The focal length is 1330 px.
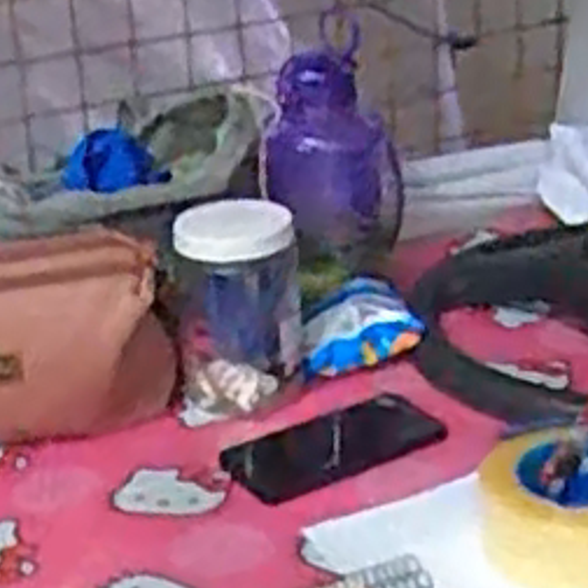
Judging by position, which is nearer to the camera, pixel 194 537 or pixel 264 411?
pixel 194 537

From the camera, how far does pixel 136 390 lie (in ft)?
3.485

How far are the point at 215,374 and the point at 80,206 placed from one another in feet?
0.569

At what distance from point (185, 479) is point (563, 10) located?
73.3cm

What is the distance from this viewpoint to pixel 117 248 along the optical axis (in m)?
1.028

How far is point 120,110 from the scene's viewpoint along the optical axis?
1.219 m

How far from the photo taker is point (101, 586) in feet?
2.871

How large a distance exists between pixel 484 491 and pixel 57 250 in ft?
1.236

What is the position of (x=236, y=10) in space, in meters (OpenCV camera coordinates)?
(-0.055, -0.272, 1.263)

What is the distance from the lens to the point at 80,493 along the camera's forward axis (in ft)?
3.225

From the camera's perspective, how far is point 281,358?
3.611ft

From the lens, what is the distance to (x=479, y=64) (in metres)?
1.567

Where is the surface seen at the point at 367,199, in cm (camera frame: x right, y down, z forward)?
(6.7, -8.7, 121.6)

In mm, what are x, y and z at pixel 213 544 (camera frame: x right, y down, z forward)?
(-55, 170, 923)

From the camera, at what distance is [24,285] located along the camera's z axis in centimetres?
100.8

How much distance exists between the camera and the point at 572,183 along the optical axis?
4.524 ft

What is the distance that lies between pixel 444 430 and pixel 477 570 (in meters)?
0.196

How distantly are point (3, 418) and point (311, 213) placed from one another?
36.9cm

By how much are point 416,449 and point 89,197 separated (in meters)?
0.324
